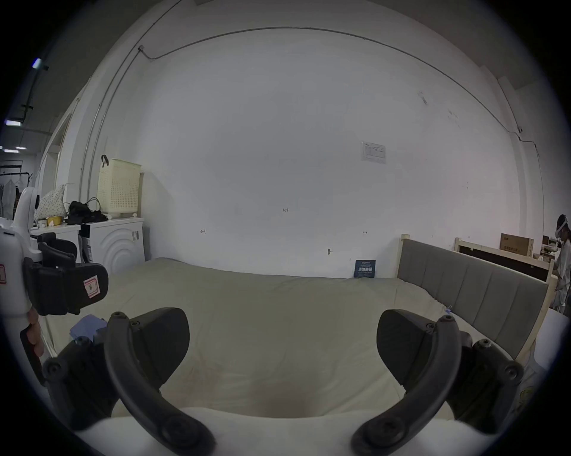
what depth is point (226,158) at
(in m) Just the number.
1.175

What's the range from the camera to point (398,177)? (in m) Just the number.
1.129

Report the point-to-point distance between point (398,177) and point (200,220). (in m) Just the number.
1.619

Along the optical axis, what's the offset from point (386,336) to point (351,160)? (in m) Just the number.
1.065

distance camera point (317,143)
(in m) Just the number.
1.139

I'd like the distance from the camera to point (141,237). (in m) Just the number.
1.110

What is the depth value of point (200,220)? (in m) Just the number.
1.223

